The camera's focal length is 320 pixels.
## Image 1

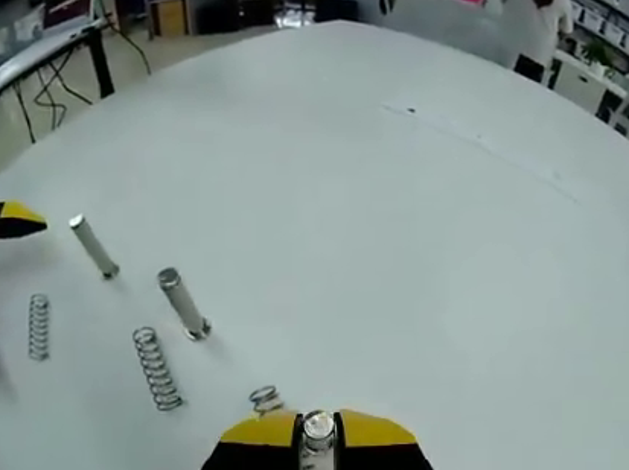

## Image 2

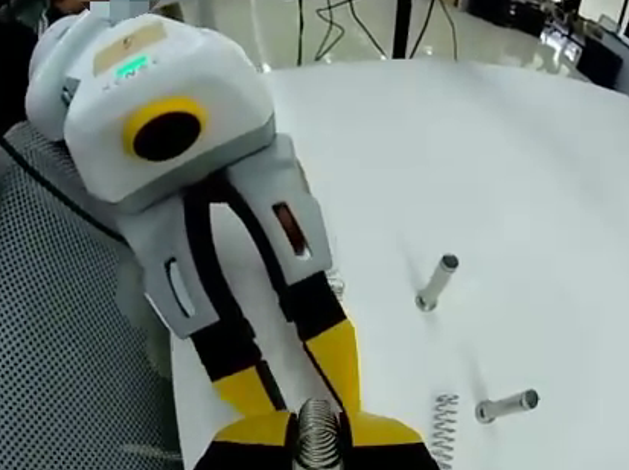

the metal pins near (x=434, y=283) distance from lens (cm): 19.8
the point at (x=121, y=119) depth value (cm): 7.2
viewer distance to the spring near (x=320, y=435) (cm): 9.8
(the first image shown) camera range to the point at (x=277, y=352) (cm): 17.9
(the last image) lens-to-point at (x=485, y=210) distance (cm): 28.2
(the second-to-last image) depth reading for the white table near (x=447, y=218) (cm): 26.4
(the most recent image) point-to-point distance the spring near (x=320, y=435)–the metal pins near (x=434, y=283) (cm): 13.2
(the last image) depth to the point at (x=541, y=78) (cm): 50.0
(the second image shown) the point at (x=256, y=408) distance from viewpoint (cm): 12.1
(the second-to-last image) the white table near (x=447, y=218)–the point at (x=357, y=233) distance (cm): 8.5
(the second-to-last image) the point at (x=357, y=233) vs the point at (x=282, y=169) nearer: point at (x=357, y=233)
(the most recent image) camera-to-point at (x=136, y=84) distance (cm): 6.9
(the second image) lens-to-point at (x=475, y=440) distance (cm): 16.3
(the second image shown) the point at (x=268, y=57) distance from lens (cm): 214.4
